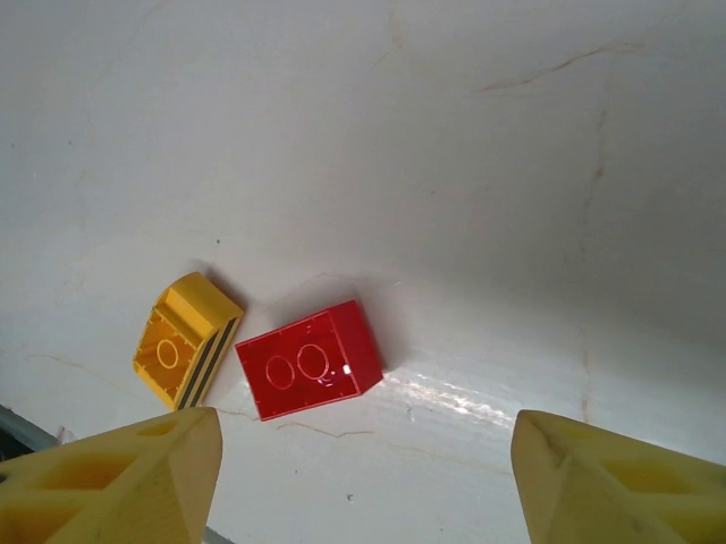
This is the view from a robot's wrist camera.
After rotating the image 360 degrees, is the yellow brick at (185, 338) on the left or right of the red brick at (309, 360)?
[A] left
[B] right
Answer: A
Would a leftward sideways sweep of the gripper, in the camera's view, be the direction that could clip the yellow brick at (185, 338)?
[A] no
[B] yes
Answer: B
